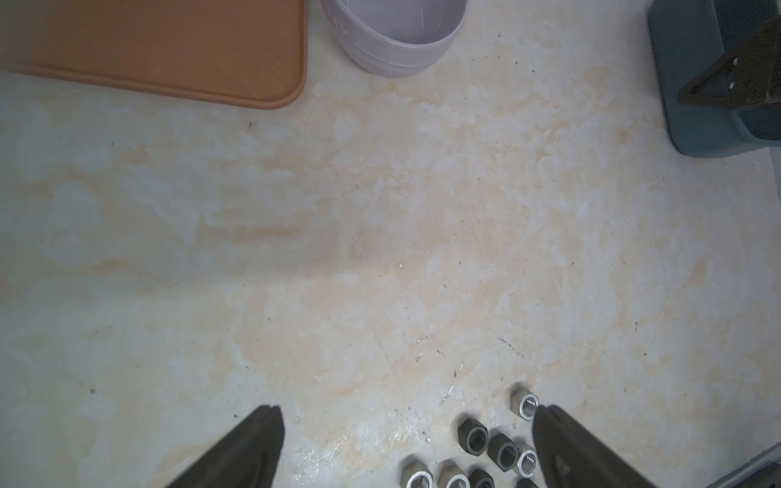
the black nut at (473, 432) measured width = 3 cm
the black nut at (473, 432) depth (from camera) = 24 cm
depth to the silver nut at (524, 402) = 26 cm
